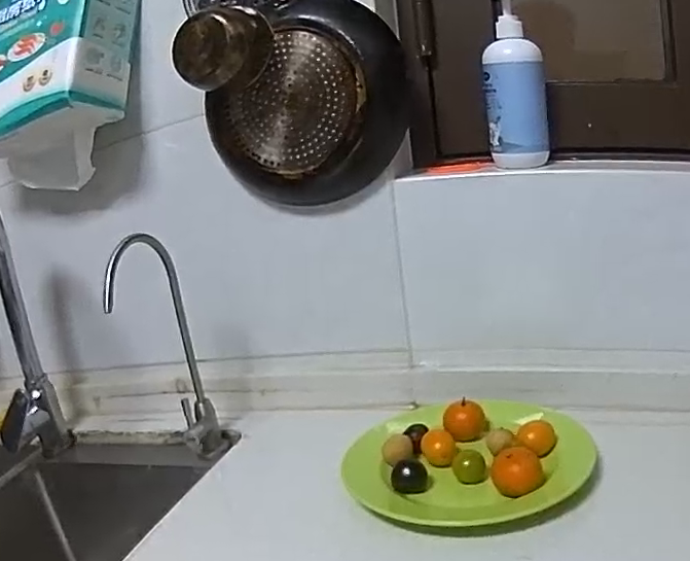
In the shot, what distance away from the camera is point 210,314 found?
770mm

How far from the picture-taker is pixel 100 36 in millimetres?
647

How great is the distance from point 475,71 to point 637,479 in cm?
45.1

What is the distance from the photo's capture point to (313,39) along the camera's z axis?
23.55 inches

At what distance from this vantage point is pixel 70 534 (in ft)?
2.570

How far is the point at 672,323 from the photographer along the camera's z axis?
0.579 metres

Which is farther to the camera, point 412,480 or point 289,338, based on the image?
point 289,338

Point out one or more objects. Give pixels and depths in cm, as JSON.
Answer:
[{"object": "green plate", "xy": [569, 468], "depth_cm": 47.6}]

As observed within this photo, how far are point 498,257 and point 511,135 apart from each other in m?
0.126

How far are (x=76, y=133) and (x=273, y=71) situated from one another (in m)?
0.249

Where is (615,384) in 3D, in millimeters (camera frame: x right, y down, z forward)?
(275, 98, 600)

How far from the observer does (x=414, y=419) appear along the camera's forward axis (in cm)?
60.9

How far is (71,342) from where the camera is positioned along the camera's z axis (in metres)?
0.868

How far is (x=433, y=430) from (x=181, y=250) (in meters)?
0.393

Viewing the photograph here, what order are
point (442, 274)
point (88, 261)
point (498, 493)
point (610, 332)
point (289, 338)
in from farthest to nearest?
1. point (88, 261)
2. point (289, 338)
3. point (442, 274)
4. point (610, 332)
5. point (498, 493)

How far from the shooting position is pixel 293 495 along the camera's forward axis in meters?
0.537

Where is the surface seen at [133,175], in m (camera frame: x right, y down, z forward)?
(-0.263, -0.142, 0.760)
